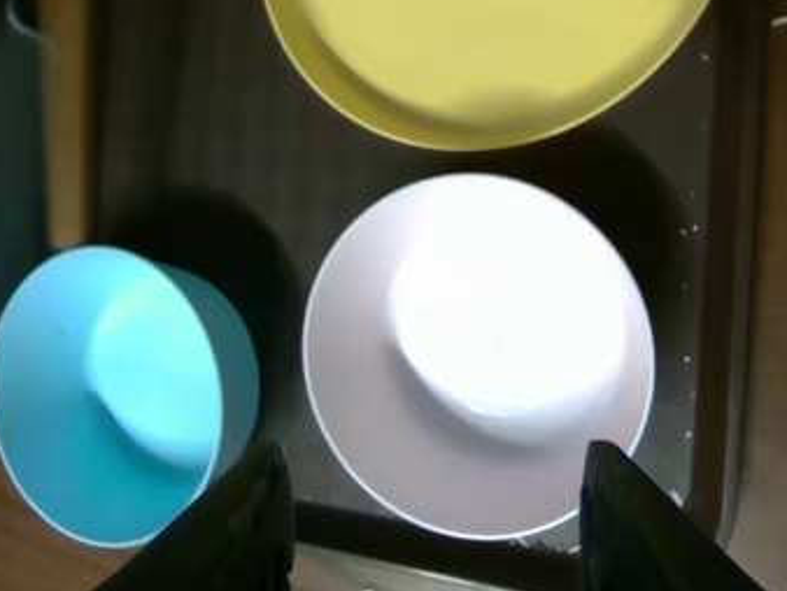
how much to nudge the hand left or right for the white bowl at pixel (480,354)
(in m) 0.020 m to the right.
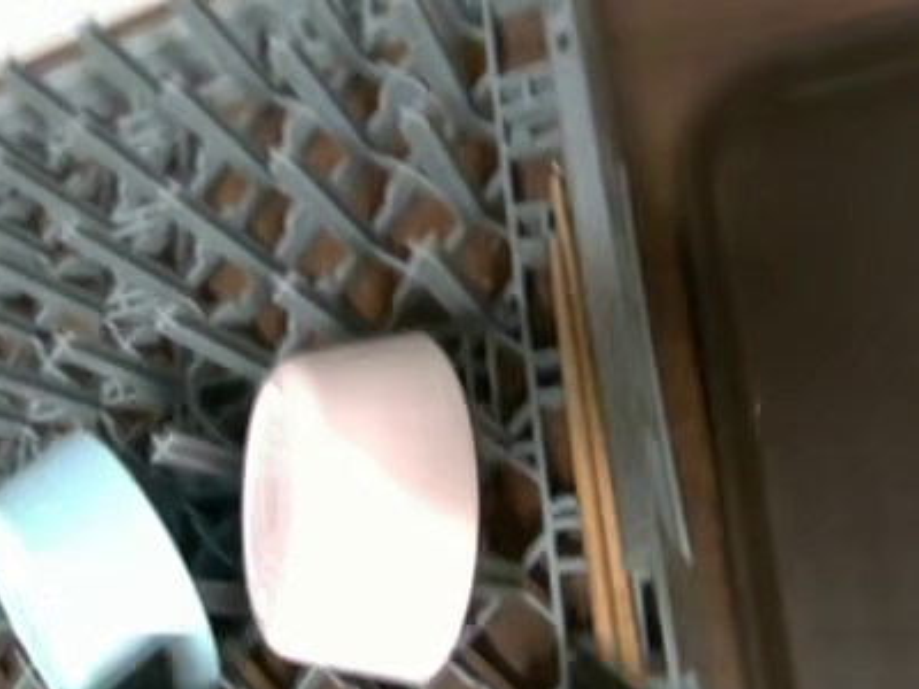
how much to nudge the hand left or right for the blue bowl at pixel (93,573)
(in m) 0.091 m to the left.
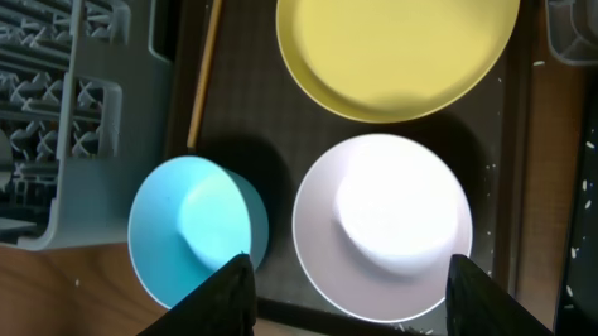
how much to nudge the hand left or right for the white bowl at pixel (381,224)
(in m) 0.025 m to the right.
